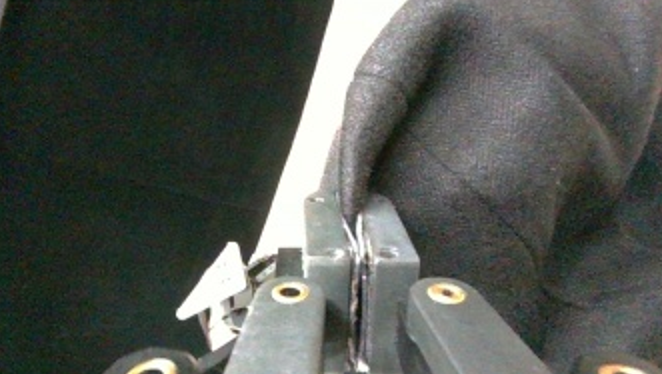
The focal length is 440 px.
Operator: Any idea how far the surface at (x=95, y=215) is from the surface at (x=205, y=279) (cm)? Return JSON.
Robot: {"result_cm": 87.4}
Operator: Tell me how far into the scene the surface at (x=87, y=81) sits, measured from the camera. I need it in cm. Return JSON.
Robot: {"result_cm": 105.7}
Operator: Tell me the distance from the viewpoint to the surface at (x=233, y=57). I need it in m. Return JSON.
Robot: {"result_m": 1.248}
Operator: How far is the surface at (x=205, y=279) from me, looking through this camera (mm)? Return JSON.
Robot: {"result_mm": 456}
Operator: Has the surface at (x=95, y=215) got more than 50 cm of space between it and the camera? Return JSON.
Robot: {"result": true}
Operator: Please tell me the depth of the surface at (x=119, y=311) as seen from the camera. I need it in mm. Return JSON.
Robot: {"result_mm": 1279}
